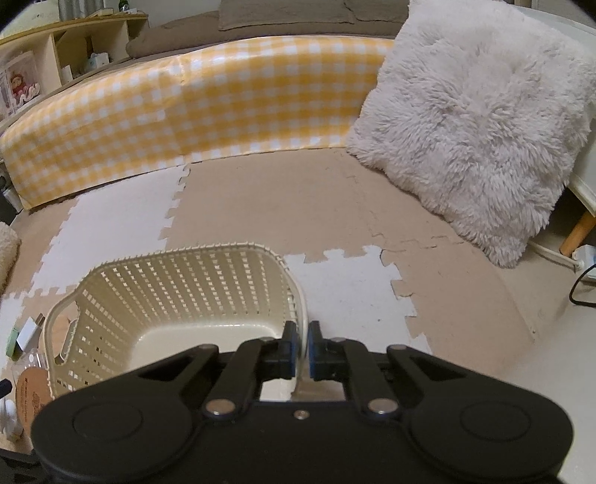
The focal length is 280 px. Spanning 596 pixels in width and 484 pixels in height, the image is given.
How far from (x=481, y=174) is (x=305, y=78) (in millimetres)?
319

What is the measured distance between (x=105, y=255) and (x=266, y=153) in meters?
0.35

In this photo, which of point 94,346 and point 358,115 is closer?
point 94,346

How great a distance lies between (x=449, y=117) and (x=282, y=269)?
29.3 cm

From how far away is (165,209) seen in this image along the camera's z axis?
40.8cm

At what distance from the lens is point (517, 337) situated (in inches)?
9.38

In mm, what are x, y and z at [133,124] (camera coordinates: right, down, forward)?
(-316, -249, 399)

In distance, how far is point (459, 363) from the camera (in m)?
0.23

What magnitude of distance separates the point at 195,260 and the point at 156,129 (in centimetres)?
38.4

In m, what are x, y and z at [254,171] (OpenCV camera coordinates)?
(-0.087, -0.152, 0.465)

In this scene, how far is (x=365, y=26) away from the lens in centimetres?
109.2

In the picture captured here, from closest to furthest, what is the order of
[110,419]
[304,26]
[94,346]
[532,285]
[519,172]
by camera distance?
1. [110,419]
2. [94,346]
3. [519,172]
4. [532,285]
5. [304,26]

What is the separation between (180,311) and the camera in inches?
9.23

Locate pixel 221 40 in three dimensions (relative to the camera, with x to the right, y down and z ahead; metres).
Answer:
(-0.433, -1.135, 1.061)

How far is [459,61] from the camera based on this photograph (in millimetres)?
245

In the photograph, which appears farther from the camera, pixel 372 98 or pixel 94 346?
pixel 372 98

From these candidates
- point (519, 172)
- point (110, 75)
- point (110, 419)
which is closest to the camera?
point (110, 419)

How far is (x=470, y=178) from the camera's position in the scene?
0.961 feet

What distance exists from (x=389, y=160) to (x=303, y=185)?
14.2cm

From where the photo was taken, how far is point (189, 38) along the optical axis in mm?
1016

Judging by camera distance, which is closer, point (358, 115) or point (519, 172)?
point (519, 172)

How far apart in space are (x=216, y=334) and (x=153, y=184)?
376 mm

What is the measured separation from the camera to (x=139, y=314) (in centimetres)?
22.9
